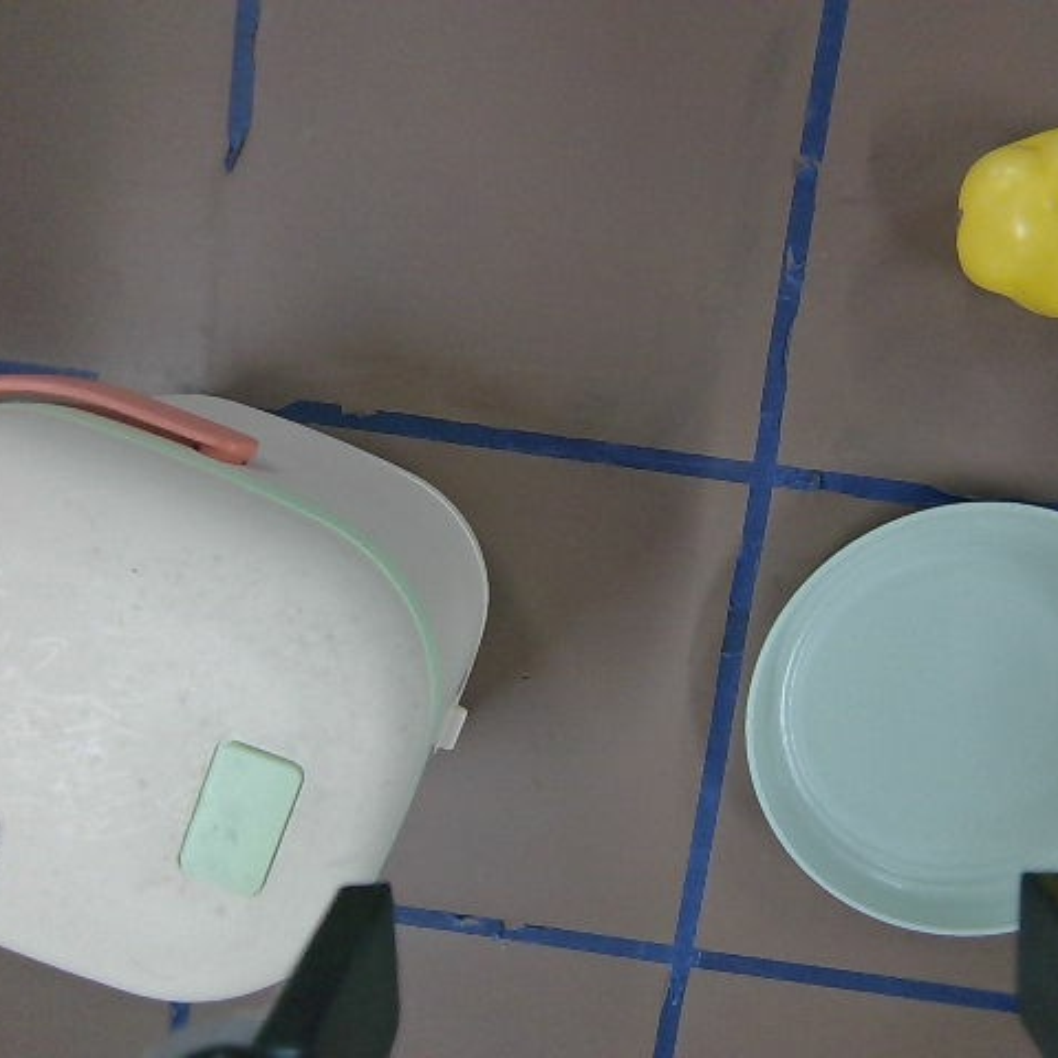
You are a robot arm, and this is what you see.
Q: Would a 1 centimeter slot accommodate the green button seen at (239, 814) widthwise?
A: No
